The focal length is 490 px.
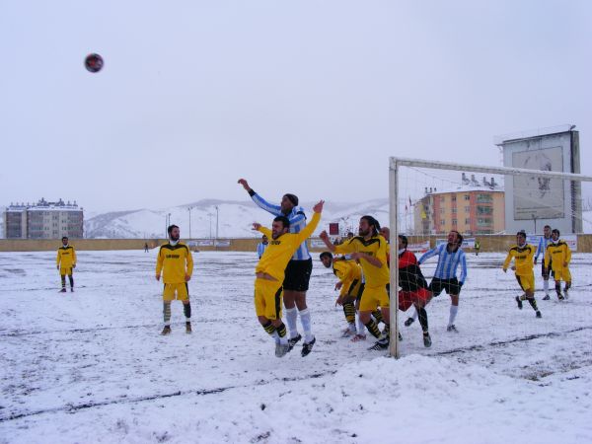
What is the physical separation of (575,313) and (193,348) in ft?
25.8

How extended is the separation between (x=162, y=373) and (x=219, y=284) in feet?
40.2

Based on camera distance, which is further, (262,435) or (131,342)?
(131,342)

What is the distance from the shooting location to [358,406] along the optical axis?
14.8 ft

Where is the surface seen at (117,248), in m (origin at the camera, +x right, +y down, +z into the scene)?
(-26.15, 3.84, 72.56)

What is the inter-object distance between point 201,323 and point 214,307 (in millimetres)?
2311

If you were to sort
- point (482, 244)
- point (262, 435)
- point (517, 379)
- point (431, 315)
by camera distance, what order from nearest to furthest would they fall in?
point (262, 435), point (517, 379), point (431, 315), point (482, 244)

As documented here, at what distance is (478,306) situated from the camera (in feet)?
36.9

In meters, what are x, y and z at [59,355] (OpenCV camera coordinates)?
(-3.21, 1.81, 6.71)

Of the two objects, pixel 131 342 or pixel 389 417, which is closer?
pixel 389 417

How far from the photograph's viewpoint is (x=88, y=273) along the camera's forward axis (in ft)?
78.7

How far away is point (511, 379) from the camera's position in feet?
17.3

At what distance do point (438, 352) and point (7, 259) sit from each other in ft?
144

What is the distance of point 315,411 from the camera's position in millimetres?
4383

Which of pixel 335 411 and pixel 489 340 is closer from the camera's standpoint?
pixel 335 411

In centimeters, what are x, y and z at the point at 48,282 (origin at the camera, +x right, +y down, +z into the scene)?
(-945, 232, 1891)

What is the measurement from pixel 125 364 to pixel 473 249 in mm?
19092

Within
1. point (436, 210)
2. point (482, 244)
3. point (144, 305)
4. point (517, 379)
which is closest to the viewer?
point (517, 379)

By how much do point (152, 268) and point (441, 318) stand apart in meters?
21.6

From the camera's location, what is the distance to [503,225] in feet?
206

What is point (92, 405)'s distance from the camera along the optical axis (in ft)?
15.2

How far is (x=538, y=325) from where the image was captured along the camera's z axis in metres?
8.87

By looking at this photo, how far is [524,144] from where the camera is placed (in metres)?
67.2
